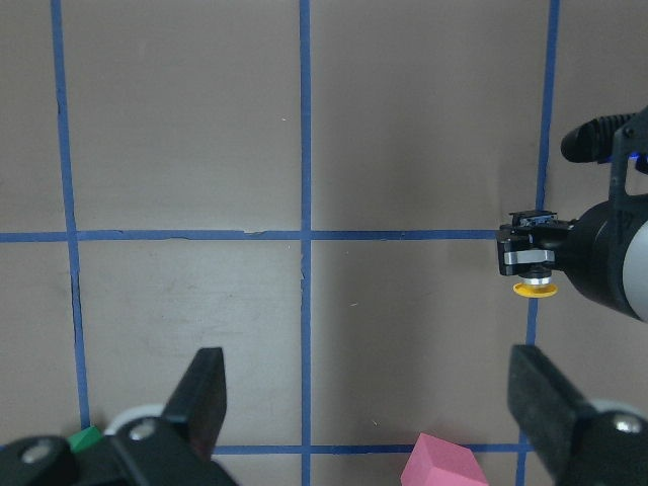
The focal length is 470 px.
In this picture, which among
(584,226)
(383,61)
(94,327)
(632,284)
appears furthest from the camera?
(94,327)

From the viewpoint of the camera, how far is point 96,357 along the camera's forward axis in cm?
50.2

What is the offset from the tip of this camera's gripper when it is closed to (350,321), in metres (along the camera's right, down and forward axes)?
(0.008, 0.046, 0.340)

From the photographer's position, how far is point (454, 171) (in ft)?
1.570

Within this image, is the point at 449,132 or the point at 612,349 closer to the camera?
the point at 449,132

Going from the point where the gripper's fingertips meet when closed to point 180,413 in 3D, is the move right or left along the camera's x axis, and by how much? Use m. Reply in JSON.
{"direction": "left", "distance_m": 0.046}

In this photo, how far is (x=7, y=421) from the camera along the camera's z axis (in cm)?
51.2

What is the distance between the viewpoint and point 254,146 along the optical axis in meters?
0.472

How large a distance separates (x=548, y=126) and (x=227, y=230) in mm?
340

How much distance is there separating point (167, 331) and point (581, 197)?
451 mm

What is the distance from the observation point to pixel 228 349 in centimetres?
50.2

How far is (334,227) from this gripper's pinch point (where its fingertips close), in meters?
0.330

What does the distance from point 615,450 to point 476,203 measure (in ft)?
1.351

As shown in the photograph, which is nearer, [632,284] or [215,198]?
[632,284]

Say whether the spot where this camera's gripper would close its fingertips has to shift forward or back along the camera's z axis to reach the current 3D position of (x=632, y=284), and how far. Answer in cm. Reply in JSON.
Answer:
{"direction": "forward", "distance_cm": 10.5}

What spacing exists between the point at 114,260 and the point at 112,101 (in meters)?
0.159

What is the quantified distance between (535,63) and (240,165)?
1.010 feet

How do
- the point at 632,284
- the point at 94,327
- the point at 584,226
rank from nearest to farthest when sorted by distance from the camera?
1. the point at 632,284
2. the point at 584,226
3. the point at 94,327

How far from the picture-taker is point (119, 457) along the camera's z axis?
3.58 inches

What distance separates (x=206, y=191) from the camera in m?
0.478

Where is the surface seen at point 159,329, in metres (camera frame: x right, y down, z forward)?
(-0.182, 0.093, 0.498)

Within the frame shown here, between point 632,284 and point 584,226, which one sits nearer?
point 632,284

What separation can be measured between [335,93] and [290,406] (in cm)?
33.1

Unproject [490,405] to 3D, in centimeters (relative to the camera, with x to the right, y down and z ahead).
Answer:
(17.2, 17.8, 51.5)

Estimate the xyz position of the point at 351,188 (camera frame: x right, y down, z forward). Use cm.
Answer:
(2.0, -5.3, 48.0)

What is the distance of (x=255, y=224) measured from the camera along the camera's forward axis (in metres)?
0.484

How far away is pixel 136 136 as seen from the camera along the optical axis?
47.0cm
